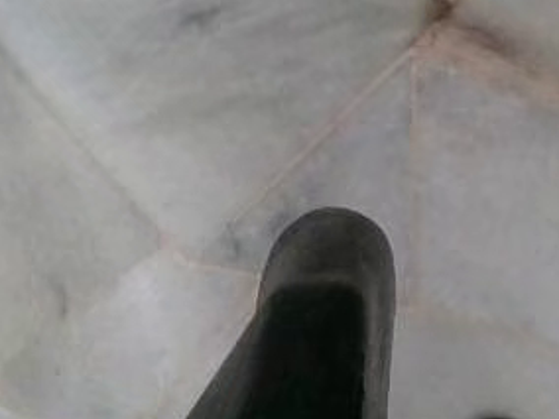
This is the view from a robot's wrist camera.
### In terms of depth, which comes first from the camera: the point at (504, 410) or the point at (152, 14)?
point at (504, 410)

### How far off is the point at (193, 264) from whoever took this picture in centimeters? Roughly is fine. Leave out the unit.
70

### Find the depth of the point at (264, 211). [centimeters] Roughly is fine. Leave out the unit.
69

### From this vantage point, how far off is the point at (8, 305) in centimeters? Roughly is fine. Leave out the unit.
74

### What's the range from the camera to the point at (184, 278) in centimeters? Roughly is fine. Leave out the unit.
70

